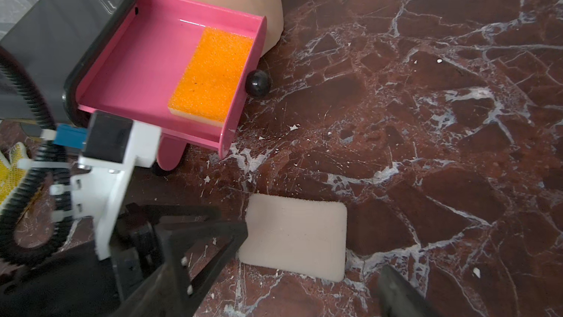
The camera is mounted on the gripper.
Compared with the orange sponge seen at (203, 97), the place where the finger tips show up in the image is lower.
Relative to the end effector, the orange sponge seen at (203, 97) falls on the left.
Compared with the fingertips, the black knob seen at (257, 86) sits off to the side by 2.0 cm to the left.
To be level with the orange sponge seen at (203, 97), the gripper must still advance 20.0 cm.
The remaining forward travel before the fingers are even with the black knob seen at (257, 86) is 20.8 cm.
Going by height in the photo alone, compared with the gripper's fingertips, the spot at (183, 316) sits lower.
